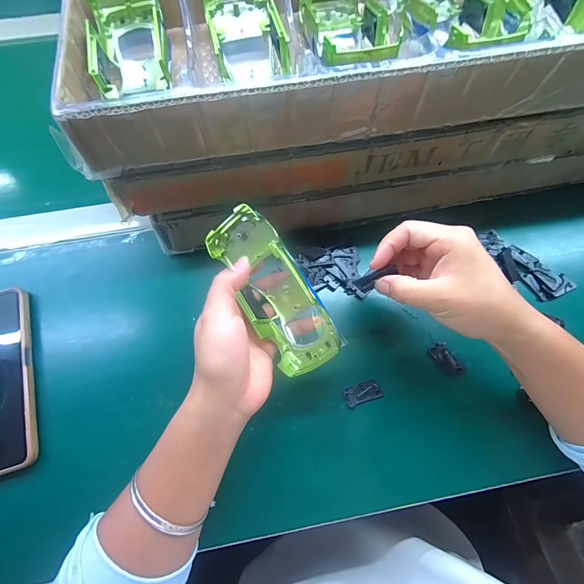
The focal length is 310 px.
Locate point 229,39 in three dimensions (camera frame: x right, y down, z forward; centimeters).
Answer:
(-5.2, -20.7, 26.2)

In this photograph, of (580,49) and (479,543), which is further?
(479,543)

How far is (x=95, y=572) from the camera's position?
0.18 metres

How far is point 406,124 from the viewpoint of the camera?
0.774 feet

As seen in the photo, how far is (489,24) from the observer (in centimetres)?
24.3

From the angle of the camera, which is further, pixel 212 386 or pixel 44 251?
pixel 44 251

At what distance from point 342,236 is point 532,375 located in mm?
202

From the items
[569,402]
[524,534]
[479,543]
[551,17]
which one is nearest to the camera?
[569,402]

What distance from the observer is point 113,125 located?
197 millimetres

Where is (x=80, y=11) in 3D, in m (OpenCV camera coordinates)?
(-0.162, -0.212, 0.240)

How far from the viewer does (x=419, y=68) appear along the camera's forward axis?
0.20 m

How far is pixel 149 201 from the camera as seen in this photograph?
259 mm

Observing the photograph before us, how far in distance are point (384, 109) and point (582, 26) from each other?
175mm

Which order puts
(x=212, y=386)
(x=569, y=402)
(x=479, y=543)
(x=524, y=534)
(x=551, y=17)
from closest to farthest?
1. (x=212, y=386)
2. (x=569, y=402)
3. (x=551, y=17)
4. (x=524, y=534)
5. (x=479, y=543)

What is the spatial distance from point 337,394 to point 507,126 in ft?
0.87

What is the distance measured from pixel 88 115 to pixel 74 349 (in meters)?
0.21

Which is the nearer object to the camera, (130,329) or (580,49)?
(580,49)

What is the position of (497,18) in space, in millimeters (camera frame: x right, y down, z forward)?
(151, -201, 238)

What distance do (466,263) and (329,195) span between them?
0.455 ft

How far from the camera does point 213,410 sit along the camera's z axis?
0.634 ft

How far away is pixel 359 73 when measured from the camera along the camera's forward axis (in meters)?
0.20

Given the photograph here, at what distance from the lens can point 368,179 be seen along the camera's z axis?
11.22 inches

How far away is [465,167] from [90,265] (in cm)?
37.9
